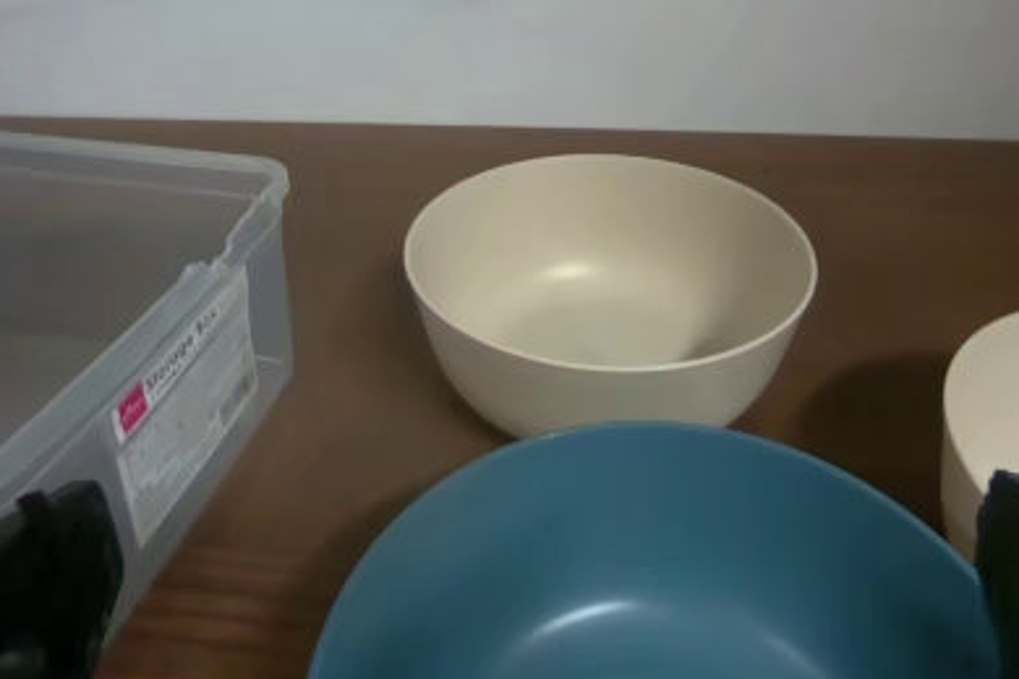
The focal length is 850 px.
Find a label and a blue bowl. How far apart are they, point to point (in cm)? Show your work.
Label: at (176, 413), depth ≈ 26.8 cm
Blue bowl: at (664, 557), depth ≈ 26.3 cm
Offset in the image plane ≈ 16.0 cm
Depth offset = 26.8 - 26.3 = 0.5 cm
Total distance = sqrt(offset in the image plane^2 + depth offset^2) = sqrt(16.0^2 + 0.5^2) = 16.0 cm
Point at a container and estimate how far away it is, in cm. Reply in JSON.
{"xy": [58, 267], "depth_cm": 37.9}
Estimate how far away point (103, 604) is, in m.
0.093
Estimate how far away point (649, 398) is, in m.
0.293
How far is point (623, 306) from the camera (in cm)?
42.8
